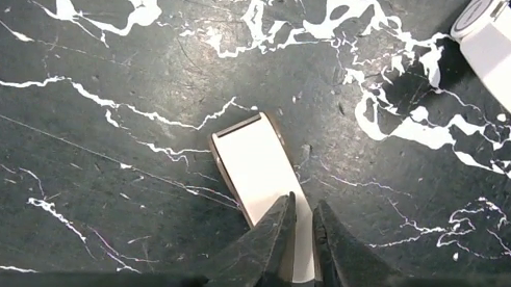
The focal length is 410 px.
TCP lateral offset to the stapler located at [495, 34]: Right: 0.070 m
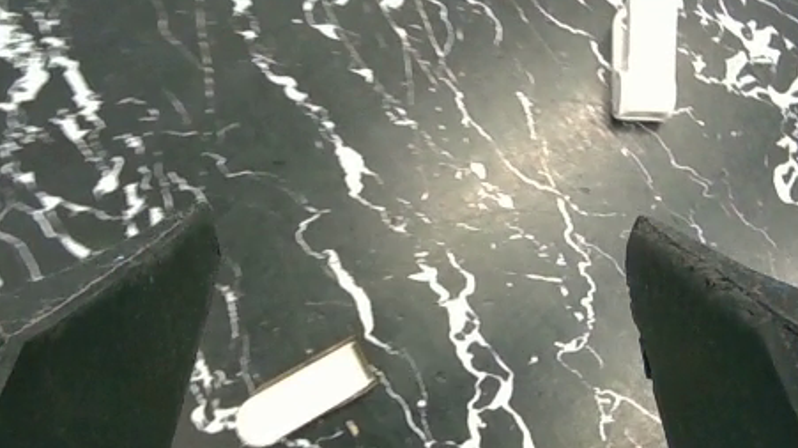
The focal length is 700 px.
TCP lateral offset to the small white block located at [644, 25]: Right: 0.109 m
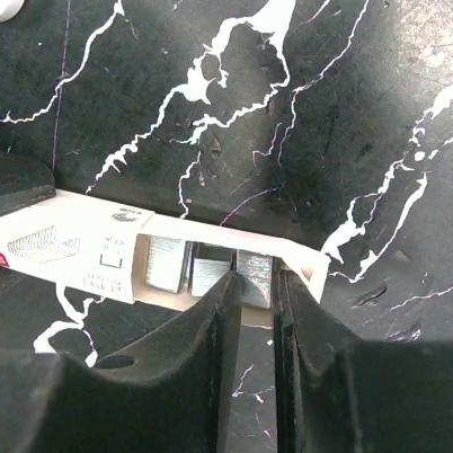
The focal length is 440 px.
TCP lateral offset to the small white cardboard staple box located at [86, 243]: Left: 0.052 m
